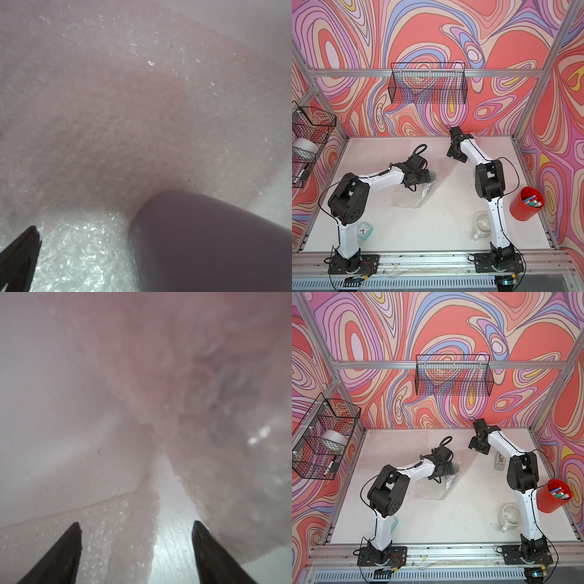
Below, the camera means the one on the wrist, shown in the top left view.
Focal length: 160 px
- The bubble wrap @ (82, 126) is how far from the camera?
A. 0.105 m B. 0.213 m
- A. 0.105 m
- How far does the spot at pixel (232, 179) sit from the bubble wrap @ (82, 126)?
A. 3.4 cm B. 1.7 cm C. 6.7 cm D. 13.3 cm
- D. 13.3 cm
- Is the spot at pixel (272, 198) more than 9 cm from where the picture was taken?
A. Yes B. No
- A. Yes
